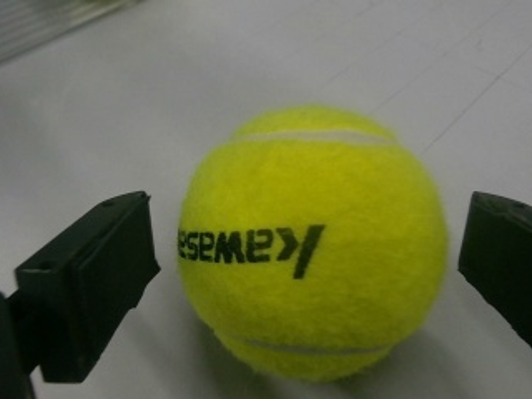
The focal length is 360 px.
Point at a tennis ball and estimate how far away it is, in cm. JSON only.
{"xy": [313, 233], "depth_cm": 6.6}
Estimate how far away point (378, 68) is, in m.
0.192
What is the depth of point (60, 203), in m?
0.143
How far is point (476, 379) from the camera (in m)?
0.106
